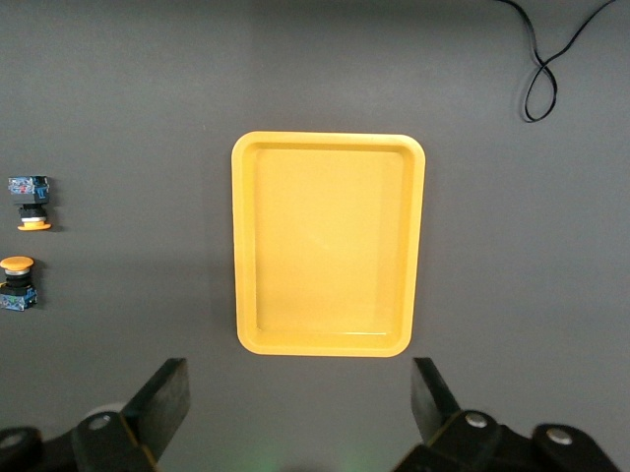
What would you say the width of the empty yellow tray is?
Options: 516 mm | 265 mm
Answer: 265 mm
How far would I have to move to get from the empty yellow tray at (247, 247) to the grey table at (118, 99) in a straight line?
Options: 137 mm | 556 mm | 276 mm
Answer: 276 mm
The empty yellow tray is how far from the camera?
Options: 800 mm | 557 mm
Answer: 557 mm
